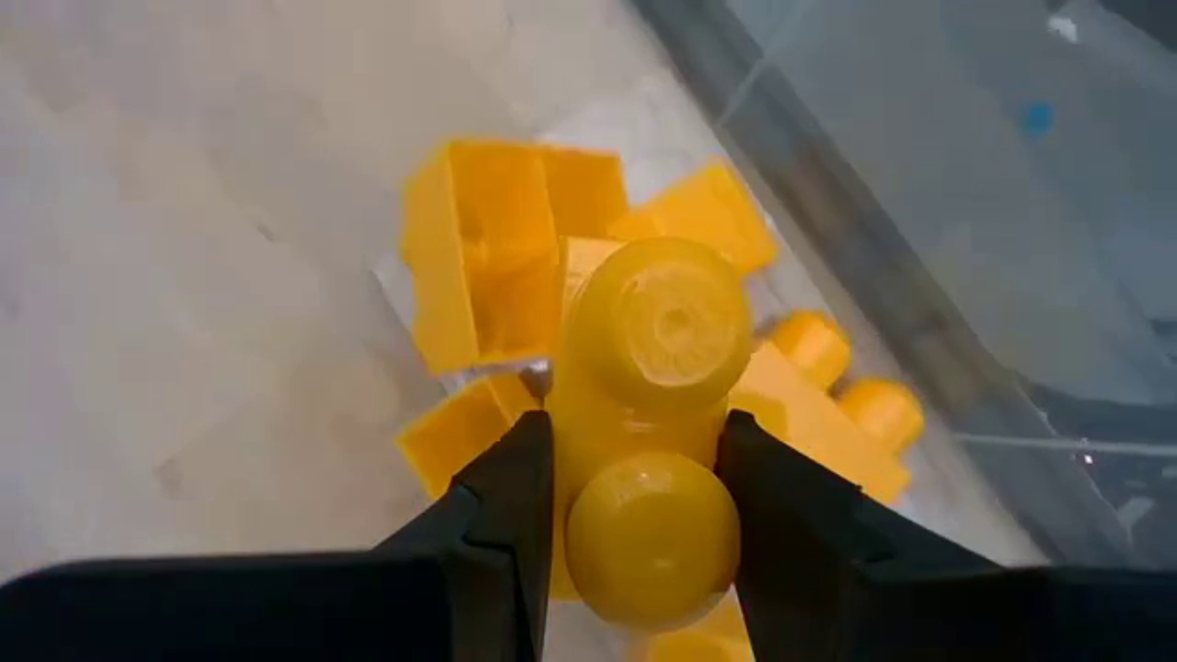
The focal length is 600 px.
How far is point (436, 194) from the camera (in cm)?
17.0
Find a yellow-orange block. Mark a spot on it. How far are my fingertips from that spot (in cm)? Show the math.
Where the fingertips would meet: pixel (650, 436), depth ≈ 10.9 cm
Yellow-orange block: pixel (447, 438), depth ≈ 16.5 cm
Forward = object depth - fingertip depth = 16.5 - 10.9 = 5.6 cm
Right of the fingertips ≈ -5.1 cm
Down from the fingertips ≈ 1.0 cm
Distance = √(forward² + right² + down²) = √(5.6² + (-5.1)² + 1.0²) = 7.6 cm
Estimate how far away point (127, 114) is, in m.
0.23
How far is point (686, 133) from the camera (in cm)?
22.5
